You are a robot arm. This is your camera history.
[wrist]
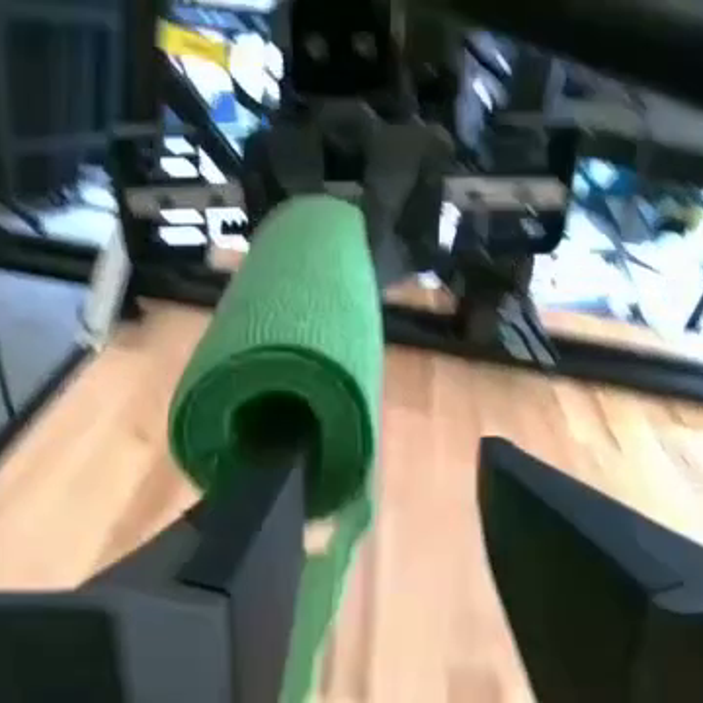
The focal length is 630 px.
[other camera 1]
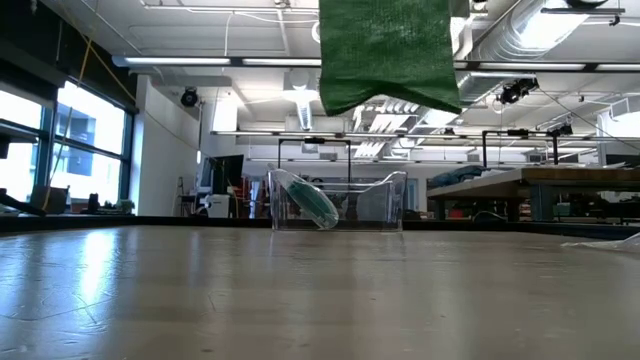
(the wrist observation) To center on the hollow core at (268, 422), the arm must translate left.
